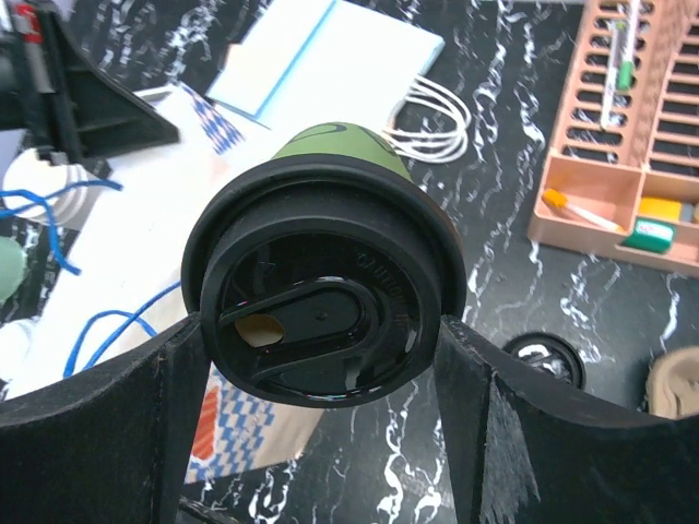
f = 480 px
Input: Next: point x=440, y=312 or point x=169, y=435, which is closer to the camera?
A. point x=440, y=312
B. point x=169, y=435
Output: B
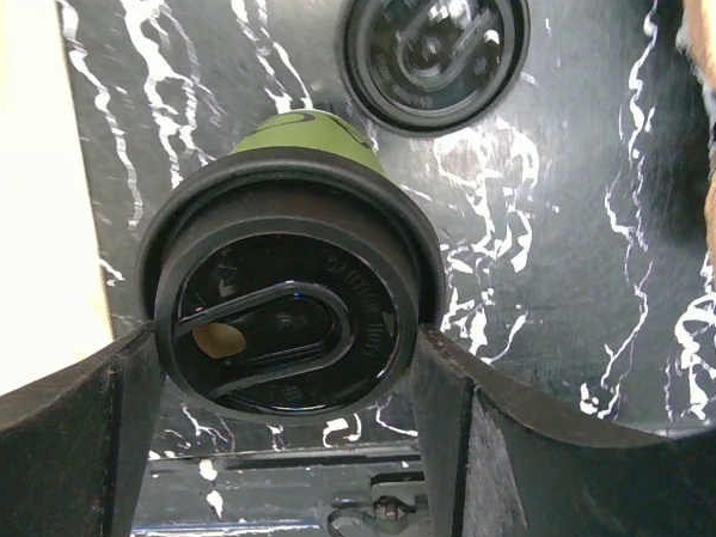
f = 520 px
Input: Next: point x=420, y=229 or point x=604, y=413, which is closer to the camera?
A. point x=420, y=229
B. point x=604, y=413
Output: A
